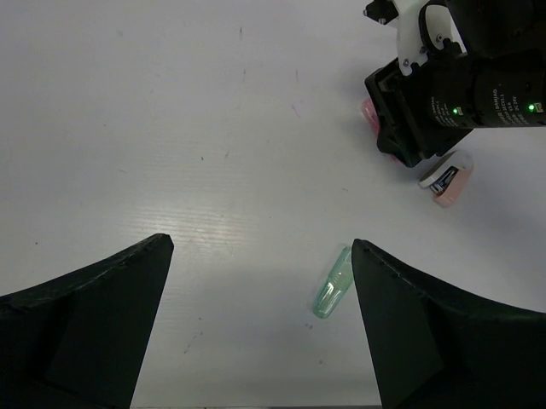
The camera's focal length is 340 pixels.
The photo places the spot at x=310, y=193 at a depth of 38.8 cm.
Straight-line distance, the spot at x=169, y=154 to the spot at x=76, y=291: 31.1 cm.
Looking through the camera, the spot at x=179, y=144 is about 37.9 cm away.
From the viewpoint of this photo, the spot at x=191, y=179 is 37.5 cm away.
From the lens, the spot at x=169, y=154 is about 37.6 cm away.
